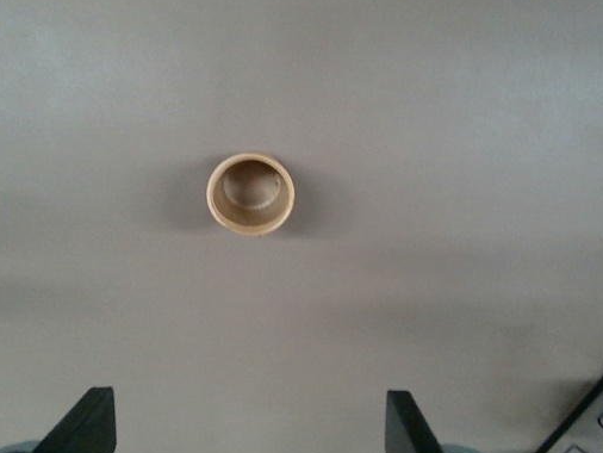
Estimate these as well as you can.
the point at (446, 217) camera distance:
59.2 cm
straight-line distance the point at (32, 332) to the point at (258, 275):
30.0 cm
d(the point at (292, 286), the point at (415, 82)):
29.2 cm
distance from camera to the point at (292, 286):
59.4 cm
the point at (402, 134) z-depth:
56.8 cm
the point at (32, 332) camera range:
57.7 cm
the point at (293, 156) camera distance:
56.2 cm
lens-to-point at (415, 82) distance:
55.7 cm
